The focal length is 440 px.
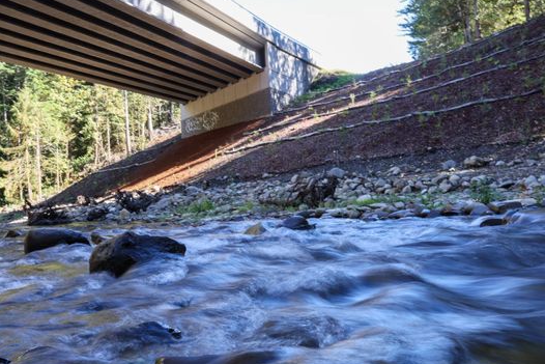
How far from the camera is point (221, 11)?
686 inches

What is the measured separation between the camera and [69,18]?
1381 centimetres

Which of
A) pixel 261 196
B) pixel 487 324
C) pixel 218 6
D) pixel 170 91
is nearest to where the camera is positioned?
pixel 487 324

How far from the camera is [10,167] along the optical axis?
28265 millimetres

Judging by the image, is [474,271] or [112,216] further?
[112,216]

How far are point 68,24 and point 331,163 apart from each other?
10.1 meters

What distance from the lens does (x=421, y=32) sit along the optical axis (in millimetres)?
26368

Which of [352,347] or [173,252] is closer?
[352,347]

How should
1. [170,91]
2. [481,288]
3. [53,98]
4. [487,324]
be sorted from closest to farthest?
[487,324] < [481,288] < [170,91] < [53,98]

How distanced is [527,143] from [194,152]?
13.9 meters

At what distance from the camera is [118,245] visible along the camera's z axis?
3.75m

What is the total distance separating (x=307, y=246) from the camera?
15.2 ft

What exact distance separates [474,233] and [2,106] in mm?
34334

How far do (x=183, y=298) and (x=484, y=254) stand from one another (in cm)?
254

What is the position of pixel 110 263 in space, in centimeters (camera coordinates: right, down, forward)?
(-139, 70, 367)

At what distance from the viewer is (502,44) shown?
14.5 meters

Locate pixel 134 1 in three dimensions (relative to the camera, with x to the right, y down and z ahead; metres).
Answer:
(-4.50, -5.85, 13.89)

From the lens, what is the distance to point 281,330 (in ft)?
6.96

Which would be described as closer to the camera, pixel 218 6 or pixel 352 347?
pixel 352 347

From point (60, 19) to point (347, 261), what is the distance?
1393 centimetres

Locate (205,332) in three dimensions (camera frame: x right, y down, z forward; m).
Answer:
(-0.34, 0.76, 2.19)

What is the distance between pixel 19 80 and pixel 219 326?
36.3 m

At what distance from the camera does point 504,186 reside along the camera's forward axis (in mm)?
6765
